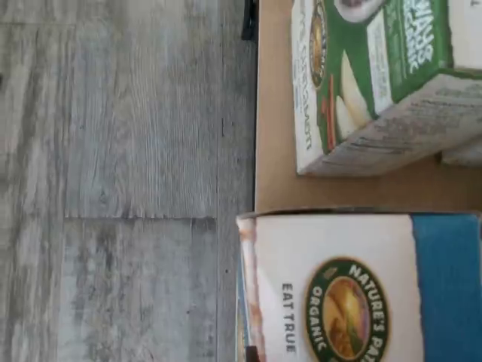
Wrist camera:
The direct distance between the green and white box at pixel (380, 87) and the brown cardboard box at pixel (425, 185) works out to 18.4 cm.
